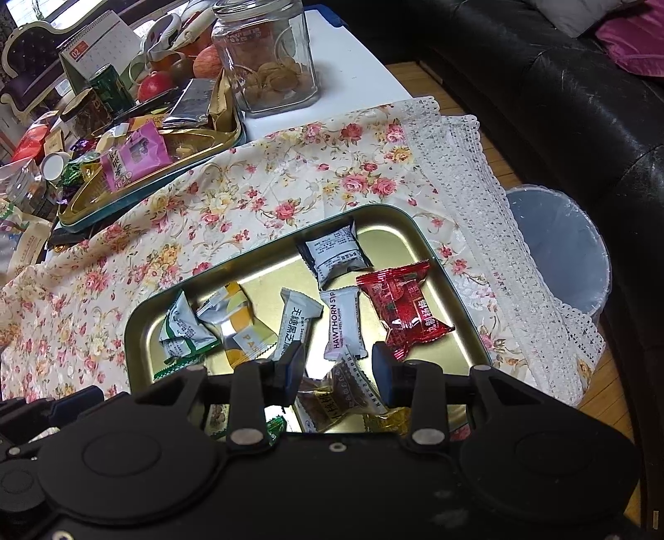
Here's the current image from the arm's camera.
Between the white hawthorn packet at (343,324) and the brown packet at (345,395), the one closer to the camera is the brown packet.
Along the camera's viewing axis, the dark packet at (336,254) is 0.267 meters out.
Measured point to point, the spot at (240,175) and the red packet at (401,308) are 0.238 meters apart.
The camera's distance to the bin at (560,249) comes out to 0.380 meters.
The depth at the red packet at (401,308) is 0.235 meters.
By my estimate, the spot at (461,172) is 0.315 meters from the camera.
The spot at (240,175) and the spot at (193,408) differ in depth, and the closer of them is the spot at (193,408).
